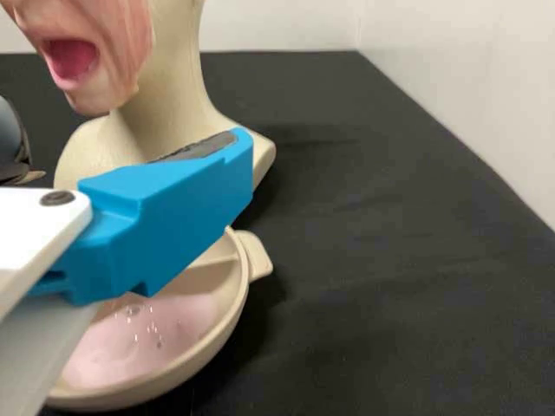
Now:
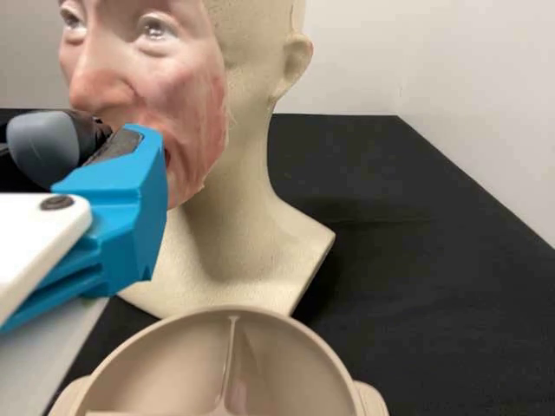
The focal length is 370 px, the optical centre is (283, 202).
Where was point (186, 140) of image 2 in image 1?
[113, 33]
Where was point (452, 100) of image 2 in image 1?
[401, 27]
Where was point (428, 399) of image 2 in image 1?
[347, 268]
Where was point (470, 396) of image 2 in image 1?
[383, 265]
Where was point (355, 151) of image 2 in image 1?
[311, 83]
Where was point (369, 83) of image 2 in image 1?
[328, 17]
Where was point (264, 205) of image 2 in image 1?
[203, 114]
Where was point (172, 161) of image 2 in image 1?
[101, 55]
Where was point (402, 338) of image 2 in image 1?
[332, 228]
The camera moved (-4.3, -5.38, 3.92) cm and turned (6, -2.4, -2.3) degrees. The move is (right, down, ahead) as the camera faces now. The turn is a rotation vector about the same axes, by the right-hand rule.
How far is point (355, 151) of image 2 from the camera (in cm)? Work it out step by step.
Same point in image 1: (311, 83)
Lens distortion: small
Corrected for the turn = (311, 83) rotated by (-6, 2.4, 2.3) degrees = (330, 126)
Disparity in x = 330 - 355 = -25 px
Pixels from centre = 330 - 283 = 47 px
Depth = (focal length * move right - pixels from centre * move ahead) / disparity = (370 * (-4.3) - 47 * 3.92) / (-25) = (-1591 - 184.24) / (-25) = -1775.24 / (-25) = 71.0 cm
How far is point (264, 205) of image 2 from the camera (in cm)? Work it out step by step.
Same point in image 1: (203, 114)
Lens distortion: small
Corrected for the turn = (203, 114) rotated by (-6, 2.4, 2.3) degrees = (223, 152)
Disparity in y = 152 - 205 = -53 px
Pixels from centre = 152 - 202 = -50 px
Depth = (focal length * move down - pixels from centre * move ahead) / disparity = (370 * (-5.38) - (-50) * 3.92) / (-53) = (-1990.6 - (-196)) / (-53) = -1794.6 / (-53) = 33.9 cm
